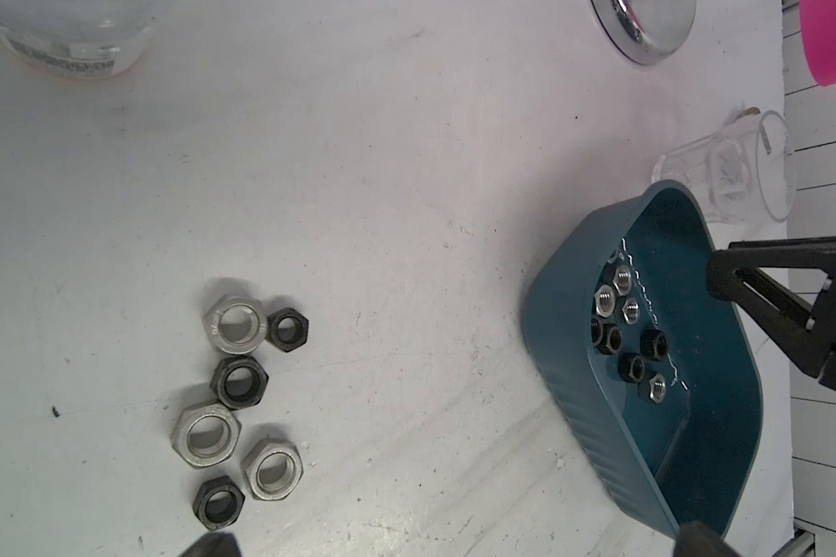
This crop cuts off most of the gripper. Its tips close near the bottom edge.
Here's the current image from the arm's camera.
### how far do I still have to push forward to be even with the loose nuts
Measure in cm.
9.0 centimeters

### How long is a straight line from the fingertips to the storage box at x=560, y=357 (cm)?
20.1 centimeters

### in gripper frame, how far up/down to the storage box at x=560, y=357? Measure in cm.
down: 7.6 centimeters

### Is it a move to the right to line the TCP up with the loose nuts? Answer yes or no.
no

